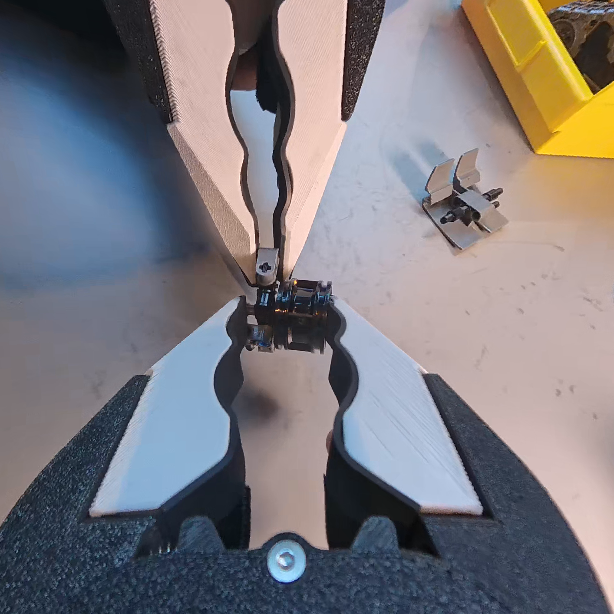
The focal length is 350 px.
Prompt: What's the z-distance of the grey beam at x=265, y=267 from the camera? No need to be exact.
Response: 0.14 metres.

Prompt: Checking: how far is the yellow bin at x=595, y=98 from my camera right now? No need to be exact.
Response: 0.26 metres.

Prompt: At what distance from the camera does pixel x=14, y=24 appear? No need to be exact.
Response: 0.21 metres.

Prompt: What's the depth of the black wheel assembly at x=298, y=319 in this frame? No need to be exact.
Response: 0.13 metres.

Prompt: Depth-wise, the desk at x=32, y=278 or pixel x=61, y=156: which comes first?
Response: The desk at x=32, y=278.

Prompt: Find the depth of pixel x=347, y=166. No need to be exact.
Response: 0.24 metres.

